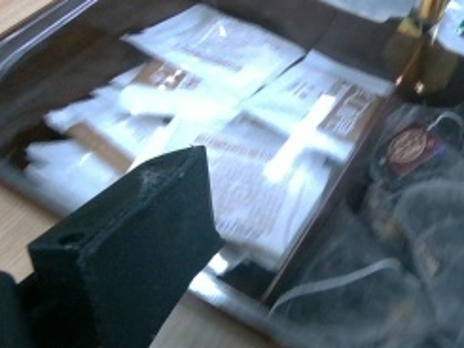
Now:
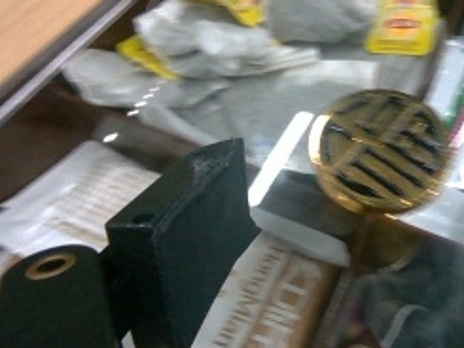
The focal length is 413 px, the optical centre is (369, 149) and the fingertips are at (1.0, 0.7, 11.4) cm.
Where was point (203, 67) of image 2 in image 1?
out of view
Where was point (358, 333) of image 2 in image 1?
[407, 125]
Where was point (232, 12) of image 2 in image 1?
out of view
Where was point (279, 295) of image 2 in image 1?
[347, 104]
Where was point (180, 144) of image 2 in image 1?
out of view
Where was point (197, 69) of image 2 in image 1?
out of view
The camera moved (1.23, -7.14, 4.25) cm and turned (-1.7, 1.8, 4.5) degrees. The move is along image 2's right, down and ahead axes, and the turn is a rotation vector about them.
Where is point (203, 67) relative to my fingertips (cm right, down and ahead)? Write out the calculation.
In image 1: out of view, so can't triangulate
Depth by eye ≈ 16.2 cm
Right of the camera = (x − centre x) × depth / focal length = (203 − 369) × 16.2 / 413 = -6.5 cm
Down from the camera = (y − centre y) × depth / focal length = (67 − 149) × 16.2 / 413 = -3.2 cm
From the fingertips = (right, down, depth) − fingertips = (-6.5, -3.2, 16.2) − (1.0, 0.7, 11.4) = (-7.5, -3.9, 4.8) cm
Would closing now pinch that exact spot? no
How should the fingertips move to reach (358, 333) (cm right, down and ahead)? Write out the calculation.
In image 1: (407, 125)
Lens distortion: small
Corrected for the turn = (407, 125) rotated by (1.7, -1.8, -4.5) degrees = (392, 110)
Parallax in y = 110 − 333 = -223 px
Pixels from centre = 110 − 149 = -39 px
Depth = (focal length × move down − pixels from centre × move ahead) / parallax = (413 × (-7.14) − (-39) × 4.25) / (-223) = (-2948.82 − (-165.75)) / (-223) = -2783.07 / (-223) = 12.5 cm
Right of the camera = (x − centre x) × depth / focal length = (358 − 369) × 12.5 / 413 = -0.3 cm
Down from the camera = (y − centre y) × depth / focal length = (333 − 149) × 12.5 / 413 = 5.6 cm
From the fingertips = (right, down, depth) − fingertips = (-0.3, 5.6, 12.5) − (1.0, 0.7, 11.4) = (-1.3, 4.9, 1.1) cm
Would closing now pinch that exact spot? no
